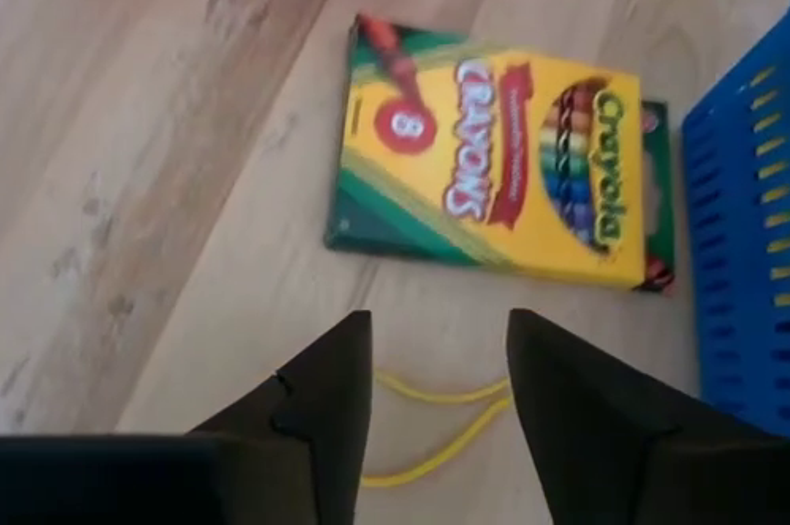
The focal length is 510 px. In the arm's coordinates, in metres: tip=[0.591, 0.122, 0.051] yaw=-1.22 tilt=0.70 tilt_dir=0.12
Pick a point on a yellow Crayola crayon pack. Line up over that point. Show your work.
Yellow Crayola crayon pack: pixel (489, 177)
Spot straight below the gripper: (400, 348)
Error right in the image ≈ 0.024 m
Error up in the image ≈ 0.048 m
Image right, in the arm's axes = (cos(yaw), sin(yaw)) = (cos(-1.22), sin(-1.22)) = (0.344, -0.939)
Image up, in the arm's axes = (-sin(yaw), cos(yaw)) = (0.939, 0.344)
Move = error right × image right + error up × image up = 0.024 × (0.344, -0.939) + 0.048 × (0.939, 0.344) = (0.053, -0.006) m
Target = tip + move = (0.591, 0.122) + (0.053, -0.006) = (0.644, 0.116) m
Distance to move = √(0.053² + (-0.006)²) = 0.053 m
Lined up already (within 0.02 m)? 0.053 ≥ 0.02, so no
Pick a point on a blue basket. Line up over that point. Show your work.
Blue basket: pixel (786, 350)
Spot straight below the gripper: (400, 348)
Error right in the image ≈ 0.093 m
Error up in the image ≈ -0.002 m
Image right, in the arm's axes = (cos(yaw), sin(yaw)) = (cos(-1.22), sin(-1.22)) = (0.344, -0.939)
Image up, in the arm's axes = (-sin(yaw), cos(yaw)) = (0.939, 0.344)
Move = error right × image right + error up × image up = 0.093 × (0.344, -0.939) + (-0.002) × (0.939, 0.344) = (0.030, -0.088) m
Target = tip + move = (0.591, 0.122) + (0.030, -0.088) = (0.621, 0.034) m
Distance to move = √(0.030² + (-0.088)²) = 0.093 m
Lined up already (within 0.02 m)? 0.093 ≥ 0.02, so no
